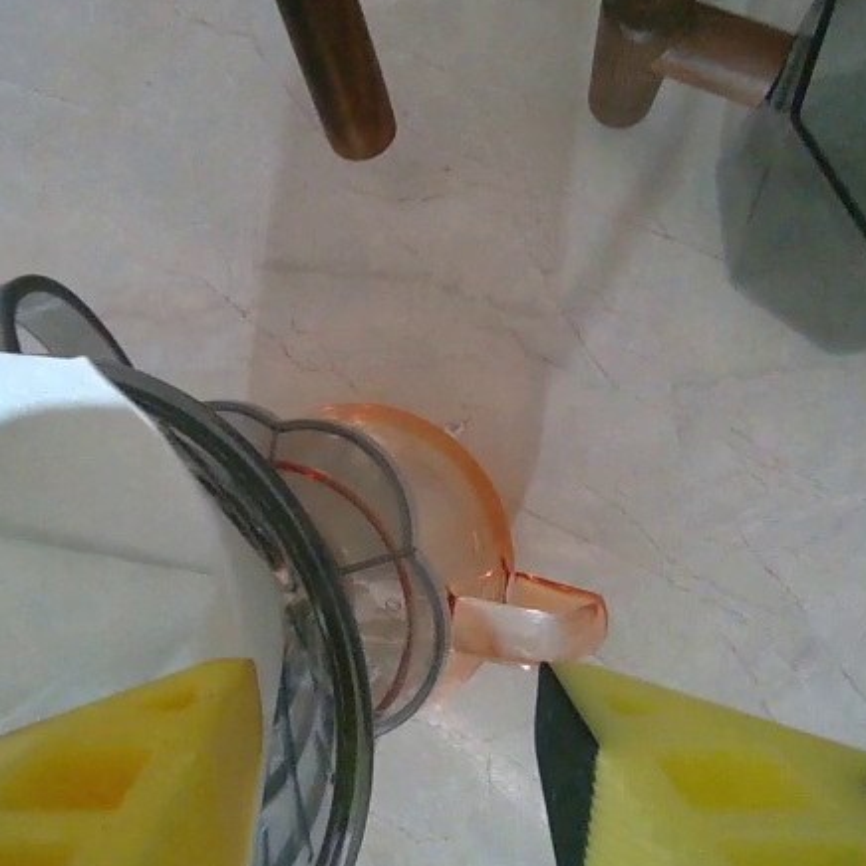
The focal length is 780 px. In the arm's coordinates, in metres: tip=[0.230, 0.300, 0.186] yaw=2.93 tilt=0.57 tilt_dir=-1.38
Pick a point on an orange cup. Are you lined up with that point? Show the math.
Orange cup: pixel (437, 503)
Where the gripper would land: (522, 539)
Gap right in the image ~ -0.027 m
Gap up in the image ~ 0.013 m
Image right, in the arm's axes = (cos(yaw), sin(yaw)) = (cos(2.93), sin(2.93)) = (-0.978, 0.210)
Image up, in the arm's axes = (-sin(yaw), cos(yaw)) = (-0.210, -0.978)
Move = gap right * image right + gap up * image up = -0.027 * (-0.978, 0.210) + 0.013 * (-0.210, -0.978) = (0.024, -0.018) m
Goal = tip + move = (0.230, 0.300) + (0.024, -0.018) = (0.254, 0.282) m
Distance to move = sqrt(0.024**2 + (-0.018)**2) = 0.030 m
Lined up (within 0.02 m)? 0.030 >= 0.02, so no
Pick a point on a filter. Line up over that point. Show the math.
Filter: pixel (2, 503)
Where the gripper would land: (522, 539)
Gap right in the image ~ -0.075 m
Gap up in the image ~ 0.022 m
Image right, in the arm's axes = (cos(yaw), sin(yaw)) = (cos(2.93), sin(2.93)) = (-0.978, 0.210)
Image up, in the arm's axes = (-sin(yaw), cos(yaw)) = (-0.210, -0.978)
Move = gap right * image right + gap up * image up = -0.075 * (-0.978, 0.210) + 0.022 * (-0.210, -0.978) = (0.069, -0.037) m
Goal = tip + move = (0.230, 0.300) + (0.069, -0.037) = (0.299, 0.263) m
Distance to move = sqrt(0.069**2 + (-0.037)**2) = 0.078 m
Lined up before the move (within 0.02 m)? 0.078 >= 0.02, so no
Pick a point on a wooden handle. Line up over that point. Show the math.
Wooden handle: pixel (727, 54)
Where the gripper would land: (522, 539)
Gap right in the image ~ 0.053 m
Gap up in the image ~ 0.115 m
Image right, in the arm's axes = (cos(yaw), sin(yaw)) = (cos(2.93), sin(2.93)) = (-0.978, 0.210)
Image up, in the arm's axes = (-sin(yaw), cos(yaw)) = (-0.210, -0.978)
Move = gap right * image right + gap up * image up = 0.053 * (-0.978, 0.210) + 0.115 * (-0.210, -0.978) = (-0.076, -0.101) m
Goal = tip + move = (0.230, 0.300) + (-0.076, -0.101) = (0.154, 0.199) m
Distance to move = sqrt((-0.076)**2 + (-0.101)**2) = 0.126 m
Lined up before the move (within 0.02 m)? 0.126 >= 0.02, so no
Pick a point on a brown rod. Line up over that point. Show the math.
Brown rod: pixel (624, 72)
Where the gripper would land: (522, 539)
Gap right in the image ~ 0.033 m
Gap up in the image ~ 0.119 m
Image right, in the arm's axes = (cos(yaw), sin(yaw)) = (cos(2.93), sin(2.93)) = (-0.978, 0.210)
Image up, in the arm's axes = (-sin(yaw), cos(yaw)) = (-0.210, -0.978)
Move = gap right * image right + gap up * image up = 0.033 * (-0.978, 0.210) + 0.119 * (-0.210, -0.978) = (-0.057, -0.109) m
Goal = tip + move = (0.230, 0.300) + (-0.057, -0.109) = (0.173, 0.191) m
Distance to move = sqrt((-0.057)**2 + (-0.109)**2) = 0.123 m
Lined up before the move (within 0.02 m)? 0.123 >= 0.02, so no
